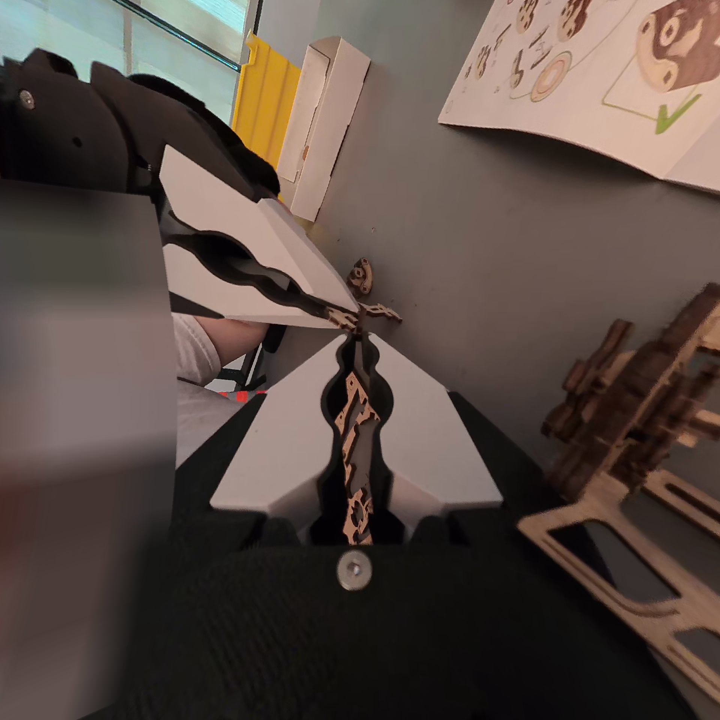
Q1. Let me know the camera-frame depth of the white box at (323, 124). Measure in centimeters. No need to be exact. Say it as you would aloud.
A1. Thirty-two centimetres

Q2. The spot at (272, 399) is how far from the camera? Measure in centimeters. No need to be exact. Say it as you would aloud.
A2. Nine centimetres

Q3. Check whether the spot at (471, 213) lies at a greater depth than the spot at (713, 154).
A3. Yes

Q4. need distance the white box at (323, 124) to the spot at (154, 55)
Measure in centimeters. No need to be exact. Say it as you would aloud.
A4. Two hundred seventy-six centimetres

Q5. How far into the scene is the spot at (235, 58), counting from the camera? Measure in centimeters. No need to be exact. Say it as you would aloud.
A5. Two hundred eleven centimetres

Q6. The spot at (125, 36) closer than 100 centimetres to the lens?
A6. No

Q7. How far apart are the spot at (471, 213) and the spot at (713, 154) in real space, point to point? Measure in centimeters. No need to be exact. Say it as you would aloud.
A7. Nine centimetres

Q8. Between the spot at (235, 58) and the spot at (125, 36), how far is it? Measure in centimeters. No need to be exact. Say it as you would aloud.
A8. Sixty-four centimetres

